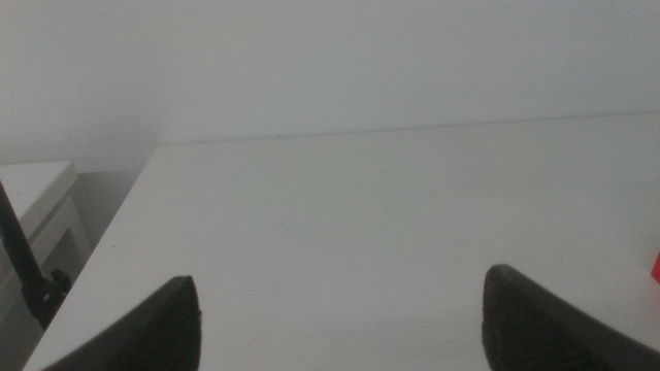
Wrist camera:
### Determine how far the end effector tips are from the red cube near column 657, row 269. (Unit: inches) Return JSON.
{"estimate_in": 14.1}

